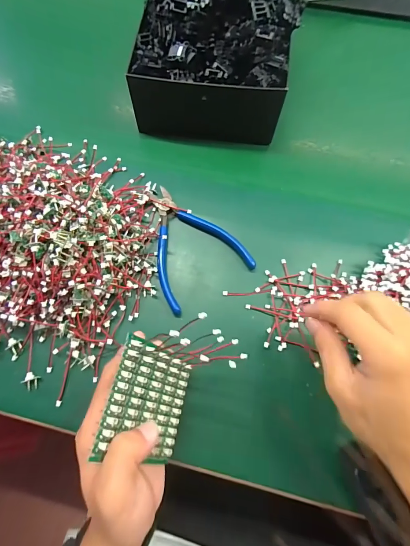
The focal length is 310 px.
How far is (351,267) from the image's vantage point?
13.76 inches

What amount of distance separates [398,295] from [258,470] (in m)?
0.22

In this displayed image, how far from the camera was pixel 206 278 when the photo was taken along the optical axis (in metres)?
0.34

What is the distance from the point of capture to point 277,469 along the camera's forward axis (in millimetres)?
321

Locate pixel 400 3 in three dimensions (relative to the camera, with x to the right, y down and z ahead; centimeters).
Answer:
(33.8, -47.0, 51.8)

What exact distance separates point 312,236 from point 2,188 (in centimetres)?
35.4

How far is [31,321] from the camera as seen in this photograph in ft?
1.02

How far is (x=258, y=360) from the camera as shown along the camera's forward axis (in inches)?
12.57

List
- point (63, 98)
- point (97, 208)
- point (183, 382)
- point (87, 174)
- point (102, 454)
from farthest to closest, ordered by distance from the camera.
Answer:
point (63, 98) → point (87, 174) → point (97, 208) → point (183, 382) → point (102, 454)

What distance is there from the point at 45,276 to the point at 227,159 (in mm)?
261

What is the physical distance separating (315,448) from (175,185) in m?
0.32

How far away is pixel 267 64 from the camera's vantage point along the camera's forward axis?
32.6 cm

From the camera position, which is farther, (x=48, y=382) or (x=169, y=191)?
(x=169, y=191)

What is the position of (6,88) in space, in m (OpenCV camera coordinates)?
(-0.649, -0.607, 0.952)

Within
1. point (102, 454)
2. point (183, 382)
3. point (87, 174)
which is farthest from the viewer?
point (87, 174)

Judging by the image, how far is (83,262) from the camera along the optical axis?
1.001 feet

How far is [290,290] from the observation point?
33.5cm

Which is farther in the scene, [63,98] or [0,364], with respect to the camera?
[63,98]

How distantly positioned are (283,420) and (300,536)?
9.53 inches

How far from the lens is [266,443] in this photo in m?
0.33

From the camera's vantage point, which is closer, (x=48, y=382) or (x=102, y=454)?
(x=102, y=454)

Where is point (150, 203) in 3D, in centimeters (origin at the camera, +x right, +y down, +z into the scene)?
(-6.4, -8.3, 35.7)
